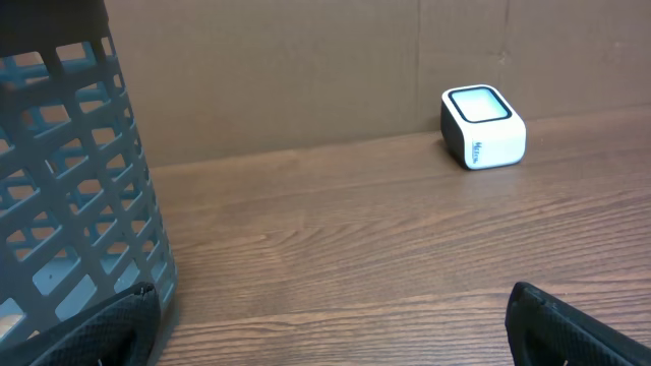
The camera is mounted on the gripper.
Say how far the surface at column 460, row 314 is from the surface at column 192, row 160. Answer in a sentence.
Between the surface at column 460, row 314 and the surface at column 192, row 160, the distance is 562 millimetres.

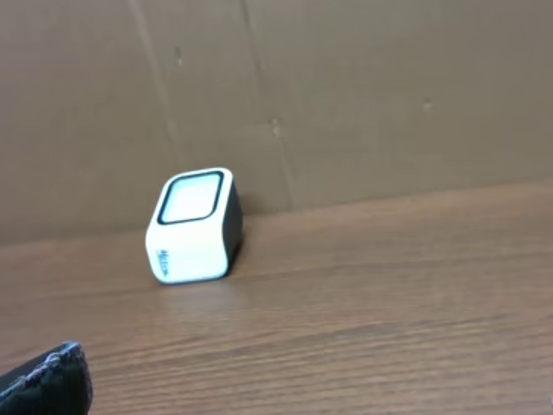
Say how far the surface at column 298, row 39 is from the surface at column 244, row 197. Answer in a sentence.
Between the surface at column 298, row 39 and the surface at column 244, row 197, the distance is 228 millimetres.

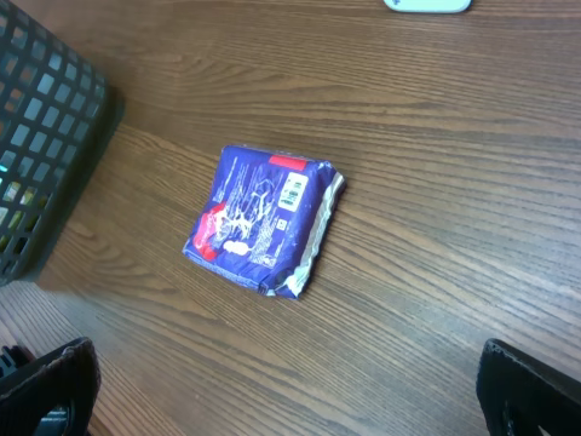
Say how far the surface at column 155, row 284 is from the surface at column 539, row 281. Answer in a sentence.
Between the surface at column 155, row 284 and the surface at column 539, row 281, the distance is 399 millimetres.

